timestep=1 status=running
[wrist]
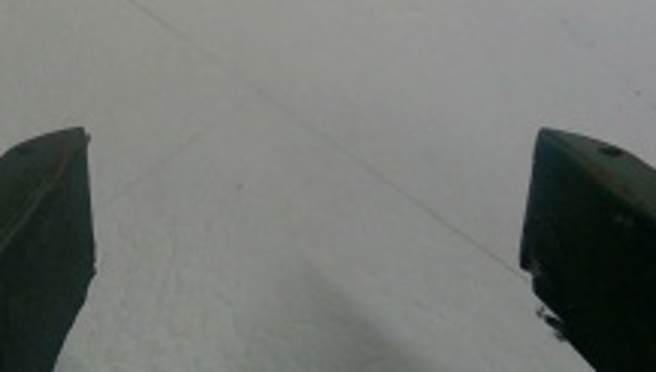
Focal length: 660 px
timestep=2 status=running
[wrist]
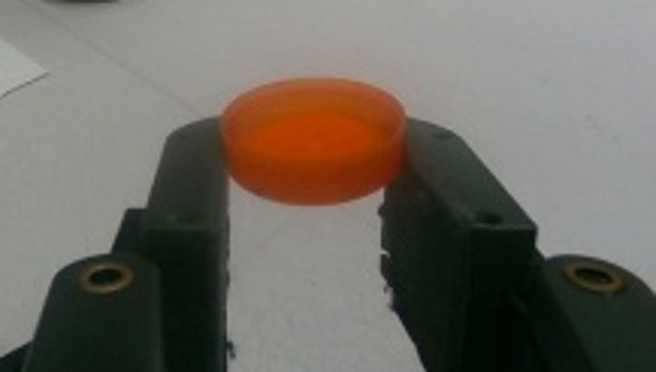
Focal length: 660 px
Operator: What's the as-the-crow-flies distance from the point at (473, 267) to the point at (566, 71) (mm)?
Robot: 191
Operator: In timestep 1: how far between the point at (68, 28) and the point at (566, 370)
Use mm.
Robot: 152
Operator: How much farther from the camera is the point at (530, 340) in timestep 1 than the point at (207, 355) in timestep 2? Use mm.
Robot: 66
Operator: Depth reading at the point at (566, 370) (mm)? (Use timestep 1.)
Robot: 137
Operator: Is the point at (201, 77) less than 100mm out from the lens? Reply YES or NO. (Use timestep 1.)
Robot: NO
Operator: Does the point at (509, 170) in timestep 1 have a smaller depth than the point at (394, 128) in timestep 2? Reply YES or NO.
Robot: NO
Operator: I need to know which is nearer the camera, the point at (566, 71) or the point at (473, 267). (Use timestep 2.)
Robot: point at (473, 267)
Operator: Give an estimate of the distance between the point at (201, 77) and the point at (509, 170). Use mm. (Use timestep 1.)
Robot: 83
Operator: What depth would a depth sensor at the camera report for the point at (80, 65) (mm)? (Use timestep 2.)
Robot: 230
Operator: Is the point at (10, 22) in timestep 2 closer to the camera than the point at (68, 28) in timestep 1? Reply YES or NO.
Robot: NO
